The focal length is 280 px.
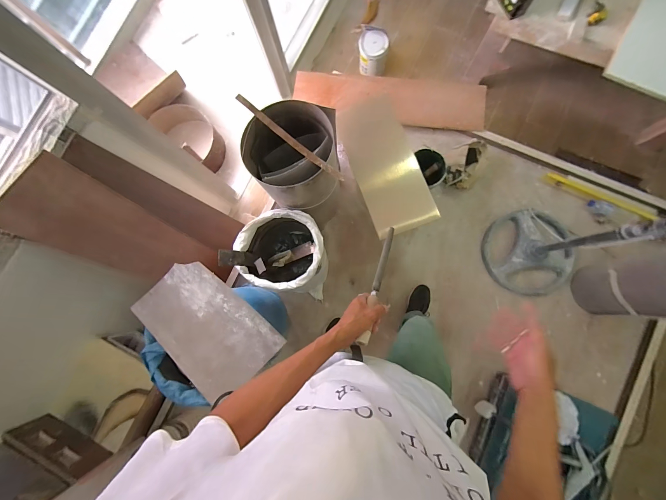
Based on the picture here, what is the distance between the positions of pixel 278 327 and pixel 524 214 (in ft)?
4.061

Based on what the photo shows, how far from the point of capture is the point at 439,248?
4.408ft

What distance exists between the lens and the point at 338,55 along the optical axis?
6.659ft

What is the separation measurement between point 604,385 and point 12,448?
2.312m

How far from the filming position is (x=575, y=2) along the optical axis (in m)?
1.305

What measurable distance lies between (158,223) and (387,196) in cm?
94.7

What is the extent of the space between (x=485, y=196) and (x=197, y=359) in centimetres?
138.2

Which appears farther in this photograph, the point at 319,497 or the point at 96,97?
the point at 96,97

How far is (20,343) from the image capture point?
3.007ft

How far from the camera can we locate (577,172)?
1.328m

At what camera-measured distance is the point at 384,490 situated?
194mm

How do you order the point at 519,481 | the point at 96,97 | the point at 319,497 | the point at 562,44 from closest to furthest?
the point at 319,497
the point at 519,481
the point at 96,97
the point at 562,44

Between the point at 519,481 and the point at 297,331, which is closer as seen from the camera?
the point at 519,481

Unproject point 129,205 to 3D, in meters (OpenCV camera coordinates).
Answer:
(-0.760, -0.167, 1.053)

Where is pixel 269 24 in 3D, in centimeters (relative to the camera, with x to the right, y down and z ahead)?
(-33.8, -119.1, 148.7)

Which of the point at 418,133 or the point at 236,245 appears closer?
the point at 236,245

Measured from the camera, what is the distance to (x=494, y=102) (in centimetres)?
179.7

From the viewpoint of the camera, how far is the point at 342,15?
204.0 centimetres

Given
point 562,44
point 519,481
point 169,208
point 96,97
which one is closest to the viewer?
point 519,481

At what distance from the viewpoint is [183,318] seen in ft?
2.971

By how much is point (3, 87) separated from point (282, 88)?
4.915 ft

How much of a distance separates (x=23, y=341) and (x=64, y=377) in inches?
10.12

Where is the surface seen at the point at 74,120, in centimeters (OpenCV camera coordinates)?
(-76.8, -38.3, 83.4)
